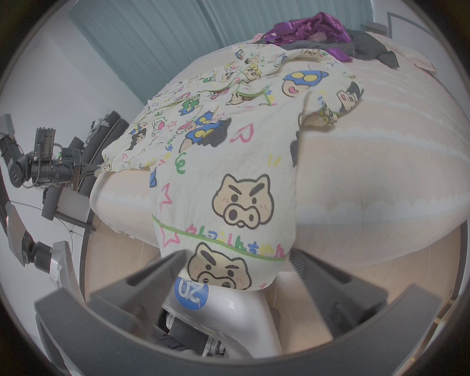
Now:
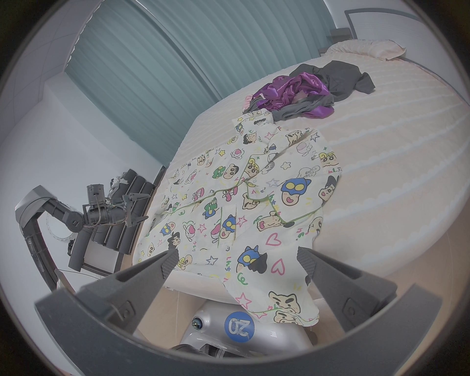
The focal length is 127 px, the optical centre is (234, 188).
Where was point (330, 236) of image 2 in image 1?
[355, 150]
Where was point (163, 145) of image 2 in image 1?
[154, 88]
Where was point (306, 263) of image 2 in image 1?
on the gripper
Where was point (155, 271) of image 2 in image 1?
on the gripper
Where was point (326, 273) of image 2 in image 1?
on the gripper
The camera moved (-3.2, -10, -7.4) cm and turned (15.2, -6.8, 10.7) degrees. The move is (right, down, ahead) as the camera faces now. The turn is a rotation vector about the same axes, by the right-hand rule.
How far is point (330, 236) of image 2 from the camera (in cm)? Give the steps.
In image 1: (355, 150)
Lens distortion: too large to triangulate
Depth ≈ 15.1 cm
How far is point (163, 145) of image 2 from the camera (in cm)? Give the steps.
In image 1: (154, 88)
Lens distortion: too large to triangulate
Depth ≈ 200.5 cm
